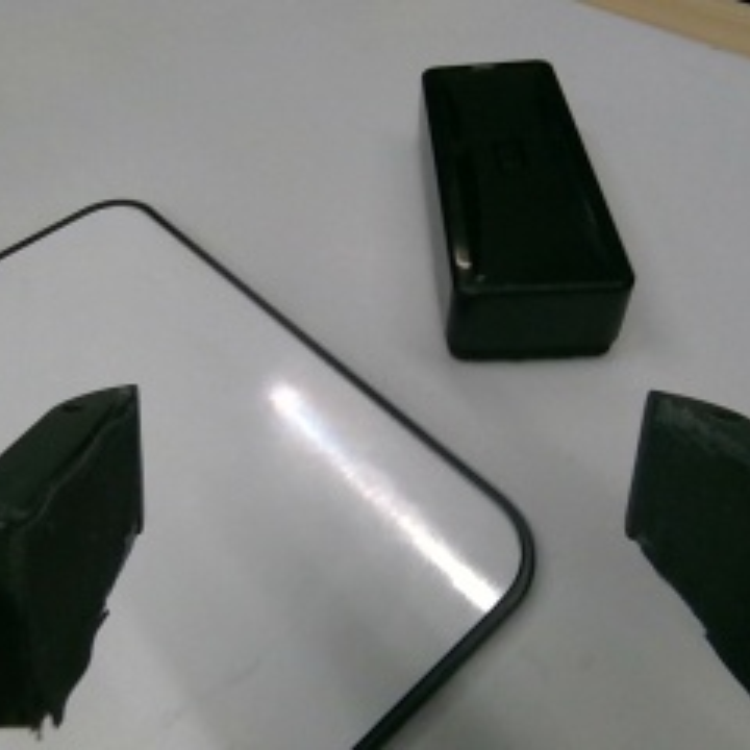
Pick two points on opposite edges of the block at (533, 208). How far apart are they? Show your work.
Actual size ≈ 4.7 cm
Edge pixels: (442, 218), (604, 202)
Apparent size = √((604 − 442)² + (218 − 202)²) = 163 px
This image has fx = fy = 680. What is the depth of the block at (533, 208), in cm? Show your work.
Distance from the camera = focal length × actual size ÷ apparent size = 680 × 4.7 ÷ 163 = 19.6 cm
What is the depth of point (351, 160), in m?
0.267
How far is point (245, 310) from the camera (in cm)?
21.7
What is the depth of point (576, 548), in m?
0.160
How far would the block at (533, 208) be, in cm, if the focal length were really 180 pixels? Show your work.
Distance from the camera = focal length × actual size ÷ apparent size = 180 × 4.7 ÷ 163 = 5.2 cm
